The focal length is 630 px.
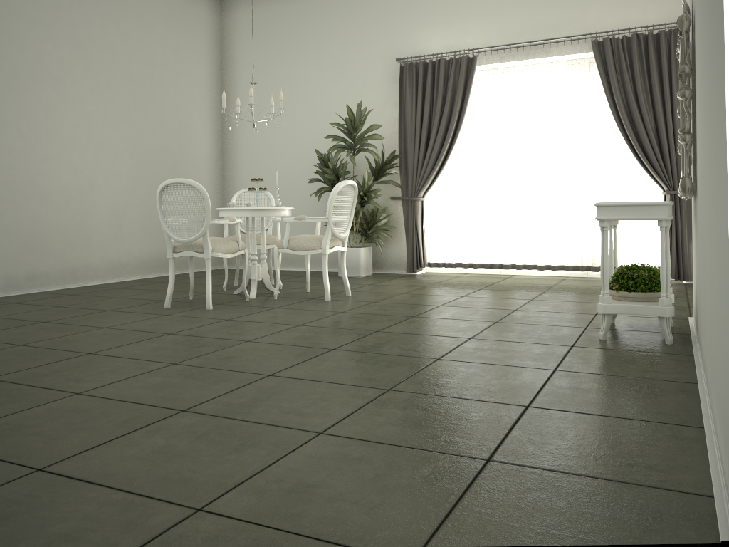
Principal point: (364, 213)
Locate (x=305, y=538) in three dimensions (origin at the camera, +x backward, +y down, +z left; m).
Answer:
(-1.46, 0.75, 0.14)

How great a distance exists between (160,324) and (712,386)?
346 cm

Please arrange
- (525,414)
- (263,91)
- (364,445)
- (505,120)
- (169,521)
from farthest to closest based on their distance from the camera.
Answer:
1. (263,91)
2. (505,120)
3. (525,414)
4. (364,445)
5. (169,521)

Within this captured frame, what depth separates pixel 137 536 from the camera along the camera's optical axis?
1.48 metres

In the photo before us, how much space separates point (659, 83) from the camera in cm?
639

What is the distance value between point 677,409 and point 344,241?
3.73m

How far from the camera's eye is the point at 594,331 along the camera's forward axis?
3934mm

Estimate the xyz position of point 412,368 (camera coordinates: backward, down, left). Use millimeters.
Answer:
(-3054, 751, -234)

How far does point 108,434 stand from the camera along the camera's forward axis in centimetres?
218

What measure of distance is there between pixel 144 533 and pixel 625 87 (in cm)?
634

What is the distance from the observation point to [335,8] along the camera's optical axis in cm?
832

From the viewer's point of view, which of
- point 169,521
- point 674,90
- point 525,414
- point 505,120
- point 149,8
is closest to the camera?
point 169,521

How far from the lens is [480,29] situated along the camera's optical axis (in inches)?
293

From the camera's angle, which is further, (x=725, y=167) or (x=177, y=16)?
(x=177, y=16)

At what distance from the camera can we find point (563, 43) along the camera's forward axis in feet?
23.1

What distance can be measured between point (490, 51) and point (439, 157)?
136 centimetres

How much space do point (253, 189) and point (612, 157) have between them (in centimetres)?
384

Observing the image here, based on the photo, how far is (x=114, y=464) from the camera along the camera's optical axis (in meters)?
1.91

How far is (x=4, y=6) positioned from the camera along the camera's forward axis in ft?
20.3

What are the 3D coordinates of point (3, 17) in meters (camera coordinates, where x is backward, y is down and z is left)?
(-6.18, -1.93, 3.55)

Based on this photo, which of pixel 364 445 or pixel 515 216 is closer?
pixel 364 445

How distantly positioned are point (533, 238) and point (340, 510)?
5926 mm

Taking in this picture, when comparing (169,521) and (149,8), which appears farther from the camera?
(149,8)
